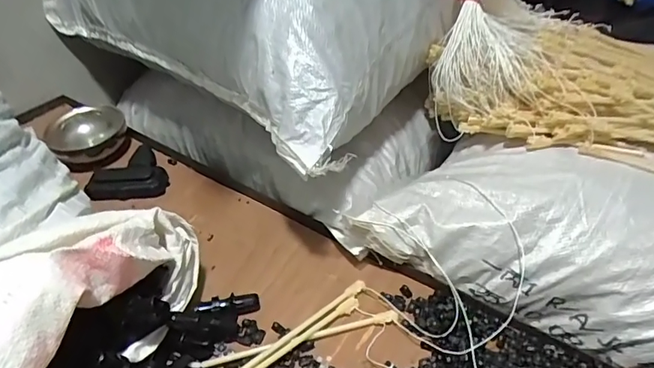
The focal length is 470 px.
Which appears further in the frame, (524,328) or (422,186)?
(422,186)

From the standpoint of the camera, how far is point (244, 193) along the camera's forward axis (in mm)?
648

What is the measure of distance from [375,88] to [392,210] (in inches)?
5.43

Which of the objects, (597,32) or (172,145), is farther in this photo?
(172,145)

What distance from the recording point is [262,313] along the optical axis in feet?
1.665

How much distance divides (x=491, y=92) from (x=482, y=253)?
202 mm

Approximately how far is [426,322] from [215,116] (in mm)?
412

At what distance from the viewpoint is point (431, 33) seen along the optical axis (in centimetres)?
62.4

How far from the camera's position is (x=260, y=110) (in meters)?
0.500

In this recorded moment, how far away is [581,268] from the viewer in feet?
1.552

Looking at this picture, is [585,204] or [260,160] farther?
[260,160]

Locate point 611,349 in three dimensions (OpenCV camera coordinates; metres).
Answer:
(0.290, 0.169, 0.485)

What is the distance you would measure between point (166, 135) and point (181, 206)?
0.575 feet

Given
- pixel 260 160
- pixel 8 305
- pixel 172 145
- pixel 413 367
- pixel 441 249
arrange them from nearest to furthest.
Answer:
pixel 8 305
pixel 413 367
pixel 441 249
pixel 260 160
pixel 172 145

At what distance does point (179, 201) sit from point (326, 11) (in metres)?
0.332

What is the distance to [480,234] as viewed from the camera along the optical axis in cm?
49.2

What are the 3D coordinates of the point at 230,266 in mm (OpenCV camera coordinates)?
(-115, 98, 560)

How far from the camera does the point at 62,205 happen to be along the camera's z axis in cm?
45.3

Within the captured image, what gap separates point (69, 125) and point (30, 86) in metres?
0.182

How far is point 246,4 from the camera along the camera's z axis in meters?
0.477

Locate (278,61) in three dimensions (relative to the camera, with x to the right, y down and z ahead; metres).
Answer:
(-0.048, -0.119, 0.461)

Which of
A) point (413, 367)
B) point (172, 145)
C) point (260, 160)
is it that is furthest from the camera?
point (172, 145)

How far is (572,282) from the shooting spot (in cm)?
47.7
